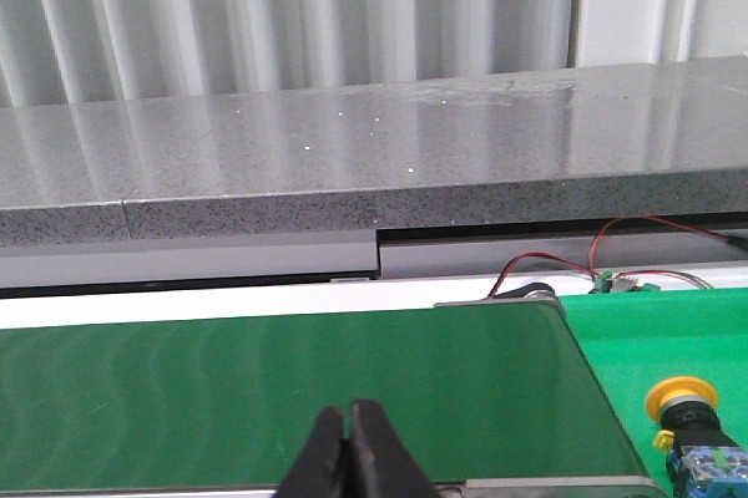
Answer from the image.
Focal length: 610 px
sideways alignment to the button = 6.9 inches right
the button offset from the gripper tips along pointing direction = 6.7 inches
